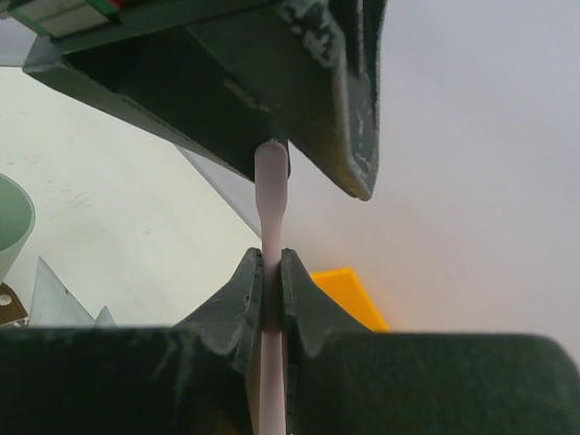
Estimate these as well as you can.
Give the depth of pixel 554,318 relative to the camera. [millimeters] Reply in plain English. Pixel 554,318 is at a depth of 537mm.
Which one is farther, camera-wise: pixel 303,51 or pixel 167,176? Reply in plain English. Seen from the camera, of pixel 303,51 and pixel 167,176 the further one is pixel 167,176.
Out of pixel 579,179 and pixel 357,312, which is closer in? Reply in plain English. When pixel 579,179 and pixel 357,312 are compared by distance to the camera, the closer is pixel 579,179.
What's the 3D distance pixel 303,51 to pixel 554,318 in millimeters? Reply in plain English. Measured point to point, pixel 303,51 and pixel 554,318 are 607mm apart.
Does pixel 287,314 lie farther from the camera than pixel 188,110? no
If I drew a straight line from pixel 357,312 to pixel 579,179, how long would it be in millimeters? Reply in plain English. The distance from pixel 357,312 to pixel 579,179 is 333mm.
